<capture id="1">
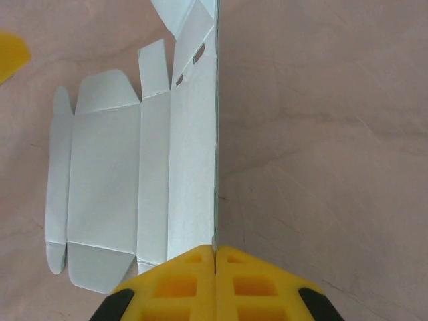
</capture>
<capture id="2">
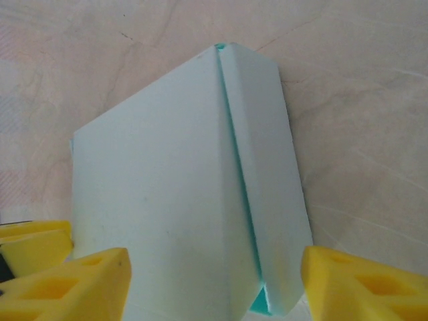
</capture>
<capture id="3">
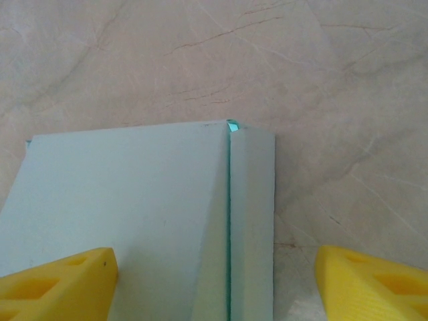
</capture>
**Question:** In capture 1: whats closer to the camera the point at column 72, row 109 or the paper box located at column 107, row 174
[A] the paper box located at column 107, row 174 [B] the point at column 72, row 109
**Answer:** A

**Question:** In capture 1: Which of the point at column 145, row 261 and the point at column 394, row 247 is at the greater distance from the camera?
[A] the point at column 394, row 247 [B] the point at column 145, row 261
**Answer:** B

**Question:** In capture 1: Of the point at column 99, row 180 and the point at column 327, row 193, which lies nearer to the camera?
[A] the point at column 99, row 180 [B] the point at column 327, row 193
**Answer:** B

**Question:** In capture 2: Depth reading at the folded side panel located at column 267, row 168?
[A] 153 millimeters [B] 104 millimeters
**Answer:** B

